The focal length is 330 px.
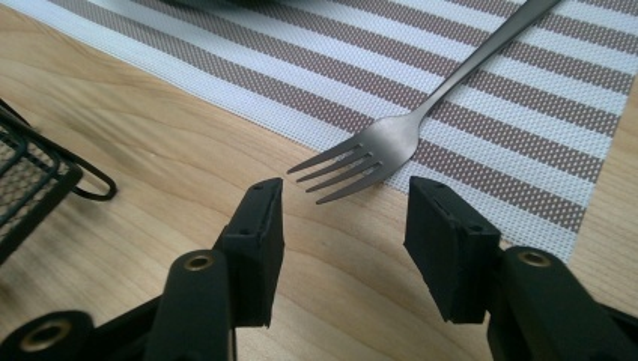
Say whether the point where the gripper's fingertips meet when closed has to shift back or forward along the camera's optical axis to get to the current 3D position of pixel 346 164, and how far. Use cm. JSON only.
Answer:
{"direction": "forward", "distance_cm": 2.8}

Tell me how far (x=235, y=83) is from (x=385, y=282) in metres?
0.117

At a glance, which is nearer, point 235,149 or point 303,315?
point 303,315

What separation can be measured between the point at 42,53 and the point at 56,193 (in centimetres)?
12.3

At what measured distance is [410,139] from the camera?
0.141 m

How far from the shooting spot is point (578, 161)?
0.131m

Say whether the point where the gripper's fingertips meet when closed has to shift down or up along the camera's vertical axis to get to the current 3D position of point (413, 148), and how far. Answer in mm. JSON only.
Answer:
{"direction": "up", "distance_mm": 20}

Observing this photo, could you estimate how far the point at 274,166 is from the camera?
0.145 m

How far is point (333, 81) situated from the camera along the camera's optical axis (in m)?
0.158

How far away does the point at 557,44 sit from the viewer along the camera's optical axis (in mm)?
151

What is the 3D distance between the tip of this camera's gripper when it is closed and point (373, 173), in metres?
0.030

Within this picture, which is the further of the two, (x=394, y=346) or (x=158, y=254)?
(x=158, y=254)

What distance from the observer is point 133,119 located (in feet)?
0.535

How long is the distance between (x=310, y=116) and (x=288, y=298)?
0.080 m

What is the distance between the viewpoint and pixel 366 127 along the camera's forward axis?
0.147 metres

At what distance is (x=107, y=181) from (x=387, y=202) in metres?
0.125

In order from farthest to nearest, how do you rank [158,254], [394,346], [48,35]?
[48,35] > [158,254] > [394,346]

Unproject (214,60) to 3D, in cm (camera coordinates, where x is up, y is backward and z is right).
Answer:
(6.2, -17.1, -5.4)

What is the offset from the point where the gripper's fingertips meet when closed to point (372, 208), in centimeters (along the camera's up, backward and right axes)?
(-0.5, -2.1, 1.3)

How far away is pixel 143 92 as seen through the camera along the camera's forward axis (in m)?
0.169

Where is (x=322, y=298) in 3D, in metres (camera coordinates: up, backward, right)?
(-0.045, -0.123, 0.002)

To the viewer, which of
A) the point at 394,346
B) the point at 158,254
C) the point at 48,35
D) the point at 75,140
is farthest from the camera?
the point at 48,35

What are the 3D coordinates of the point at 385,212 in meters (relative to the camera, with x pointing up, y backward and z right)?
(-0.013, -0.132, 0.027)

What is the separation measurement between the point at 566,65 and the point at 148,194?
0.650 ft

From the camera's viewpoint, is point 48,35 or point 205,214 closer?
point 205,214

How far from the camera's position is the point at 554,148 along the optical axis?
13.4cm

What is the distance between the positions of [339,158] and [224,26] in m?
0.103
